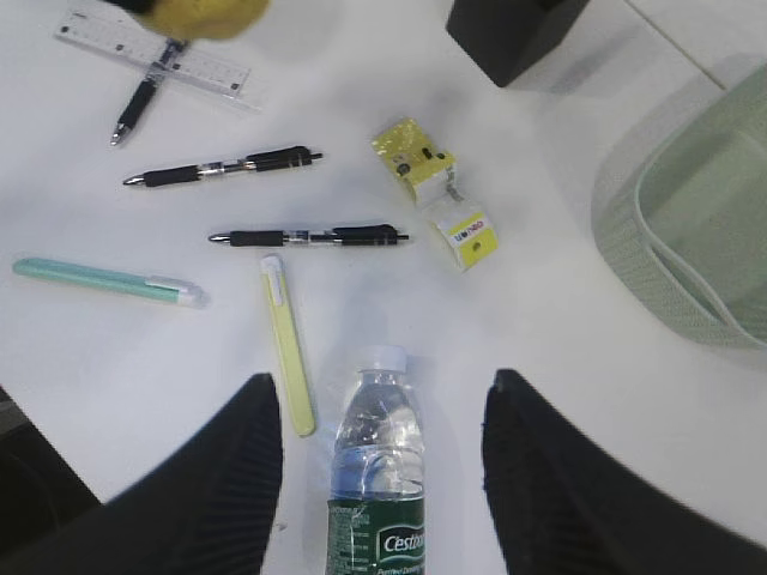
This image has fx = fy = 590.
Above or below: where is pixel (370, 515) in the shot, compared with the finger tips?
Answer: below
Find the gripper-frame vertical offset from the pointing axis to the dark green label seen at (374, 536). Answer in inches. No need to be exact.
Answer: 8in down
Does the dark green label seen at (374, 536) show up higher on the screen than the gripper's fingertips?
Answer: no
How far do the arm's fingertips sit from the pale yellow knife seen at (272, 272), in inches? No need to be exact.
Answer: approx. 12in
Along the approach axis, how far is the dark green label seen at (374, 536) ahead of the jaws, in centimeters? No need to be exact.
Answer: approx. 15cm
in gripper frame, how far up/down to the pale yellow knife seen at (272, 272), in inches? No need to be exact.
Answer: 4in down
